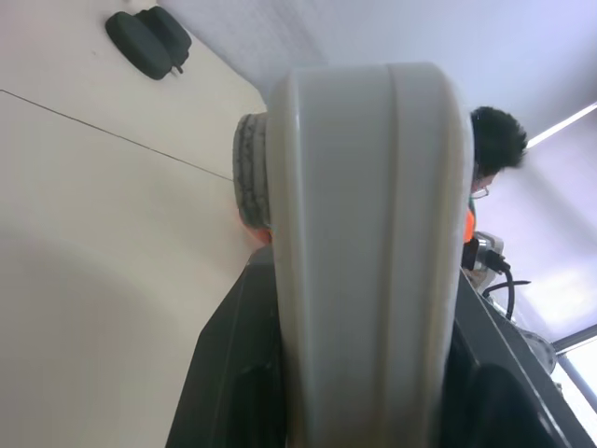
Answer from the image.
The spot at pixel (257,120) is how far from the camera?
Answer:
5.9 centimetres
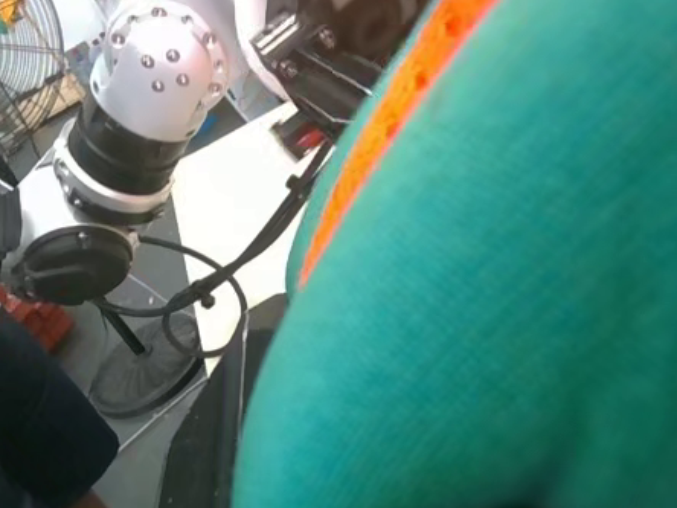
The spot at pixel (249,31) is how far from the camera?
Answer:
17.5 centimetres
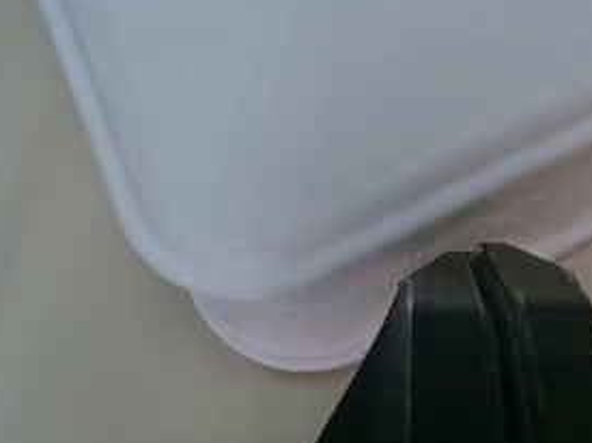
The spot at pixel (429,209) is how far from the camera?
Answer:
8.9 centimetres
